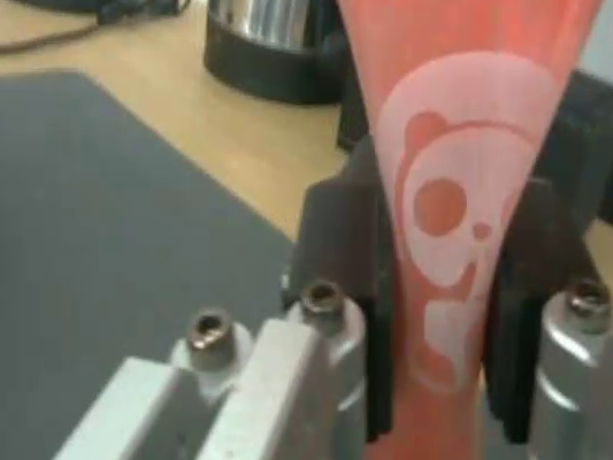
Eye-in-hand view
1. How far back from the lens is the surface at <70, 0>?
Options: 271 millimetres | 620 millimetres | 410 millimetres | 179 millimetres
620 millimetres
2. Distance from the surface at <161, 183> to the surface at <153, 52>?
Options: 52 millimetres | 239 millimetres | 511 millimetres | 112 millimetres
239 millimetres
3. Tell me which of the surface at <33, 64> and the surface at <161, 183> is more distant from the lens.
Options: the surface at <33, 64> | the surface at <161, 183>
the surface at <33, 64>
